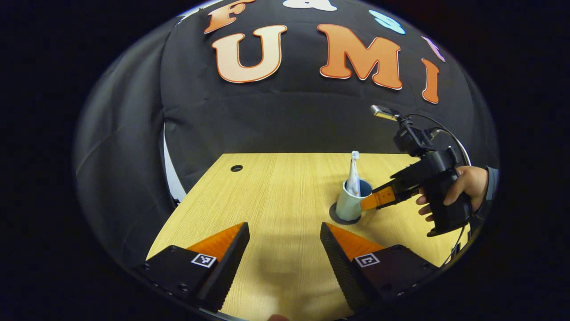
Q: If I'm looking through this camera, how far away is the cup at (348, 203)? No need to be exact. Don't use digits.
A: three hundred four millimetres
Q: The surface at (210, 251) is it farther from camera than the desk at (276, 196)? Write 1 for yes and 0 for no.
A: 0
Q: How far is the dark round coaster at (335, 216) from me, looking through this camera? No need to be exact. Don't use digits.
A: three hundred fifty-eight millimetres
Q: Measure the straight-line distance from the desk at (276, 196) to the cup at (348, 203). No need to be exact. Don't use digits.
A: two hundred thirty-one millimetres
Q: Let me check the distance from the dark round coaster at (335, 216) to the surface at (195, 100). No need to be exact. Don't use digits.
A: seven hundred fifty-six millimetres
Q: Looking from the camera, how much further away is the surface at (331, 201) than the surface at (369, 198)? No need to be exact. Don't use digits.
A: one hundred sixty-three millimetres
